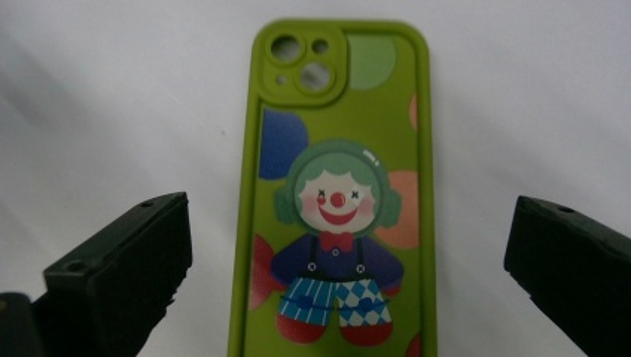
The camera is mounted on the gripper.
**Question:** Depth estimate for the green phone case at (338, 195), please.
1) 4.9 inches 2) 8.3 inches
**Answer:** 1

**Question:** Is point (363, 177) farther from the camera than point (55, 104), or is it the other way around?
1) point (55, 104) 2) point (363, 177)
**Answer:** 1

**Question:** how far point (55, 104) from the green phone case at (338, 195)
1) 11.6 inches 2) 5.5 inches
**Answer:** 2

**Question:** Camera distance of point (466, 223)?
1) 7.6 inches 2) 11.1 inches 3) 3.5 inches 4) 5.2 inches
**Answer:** 4

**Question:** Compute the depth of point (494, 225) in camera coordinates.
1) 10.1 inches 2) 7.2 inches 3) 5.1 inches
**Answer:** 3

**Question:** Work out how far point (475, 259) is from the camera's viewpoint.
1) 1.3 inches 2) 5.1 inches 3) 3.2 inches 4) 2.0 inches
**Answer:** 2

